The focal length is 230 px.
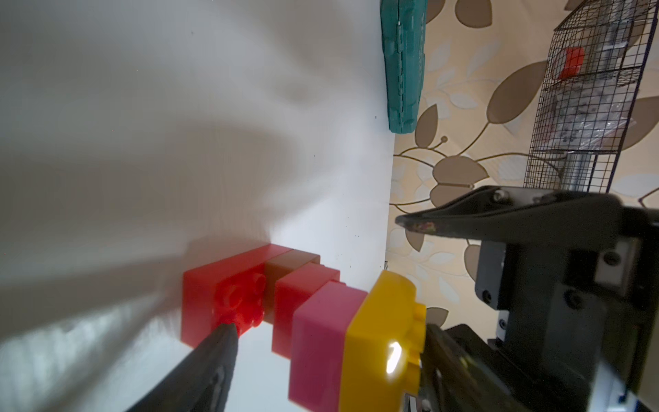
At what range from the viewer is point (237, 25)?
0.362 feet

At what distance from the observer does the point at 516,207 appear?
0.126 metres

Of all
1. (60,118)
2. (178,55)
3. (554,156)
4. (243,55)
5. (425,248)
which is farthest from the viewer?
(425,248)

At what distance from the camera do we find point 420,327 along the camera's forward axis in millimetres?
89

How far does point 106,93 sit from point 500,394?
0.139 metres

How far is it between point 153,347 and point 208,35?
124mm

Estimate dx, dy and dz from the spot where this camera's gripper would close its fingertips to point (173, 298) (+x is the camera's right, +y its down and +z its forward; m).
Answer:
(-0.067, -0.013, 0.004)

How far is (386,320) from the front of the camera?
0.271ft

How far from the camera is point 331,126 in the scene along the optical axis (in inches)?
8.87

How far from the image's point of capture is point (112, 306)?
0.080 m

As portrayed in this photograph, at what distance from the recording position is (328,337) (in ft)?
0.253

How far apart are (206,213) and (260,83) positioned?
7.4cm

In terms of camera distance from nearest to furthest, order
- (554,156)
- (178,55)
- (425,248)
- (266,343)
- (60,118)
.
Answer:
(60,118)
(178,55)
(266,343)
(554,156)
(425,248)

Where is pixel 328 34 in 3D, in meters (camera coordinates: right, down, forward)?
(0.000, -0.140, 0.201)

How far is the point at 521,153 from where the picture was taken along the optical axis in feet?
1.878

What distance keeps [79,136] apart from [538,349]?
21.8 cm

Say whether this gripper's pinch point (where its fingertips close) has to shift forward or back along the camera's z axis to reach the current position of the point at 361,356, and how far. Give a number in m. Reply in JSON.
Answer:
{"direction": "back", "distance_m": 0.022}

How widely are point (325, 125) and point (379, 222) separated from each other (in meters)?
0.352

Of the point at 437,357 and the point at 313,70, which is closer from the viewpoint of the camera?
the point at 437,357

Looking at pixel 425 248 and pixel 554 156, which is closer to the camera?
pixel 554 156

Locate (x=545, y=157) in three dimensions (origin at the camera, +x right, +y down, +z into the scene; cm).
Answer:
(50.9, -10.6, 53.8)

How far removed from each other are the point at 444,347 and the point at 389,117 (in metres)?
0.472

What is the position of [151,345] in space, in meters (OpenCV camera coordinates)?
(-0.072, 0.053, 0.093)

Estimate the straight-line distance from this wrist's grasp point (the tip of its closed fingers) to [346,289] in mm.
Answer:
19

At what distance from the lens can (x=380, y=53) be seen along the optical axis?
37.6 cm

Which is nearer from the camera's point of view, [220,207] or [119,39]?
[119,39]

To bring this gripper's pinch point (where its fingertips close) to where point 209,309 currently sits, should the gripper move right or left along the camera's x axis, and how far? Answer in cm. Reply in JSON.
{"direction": "left", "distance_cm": 5.0}
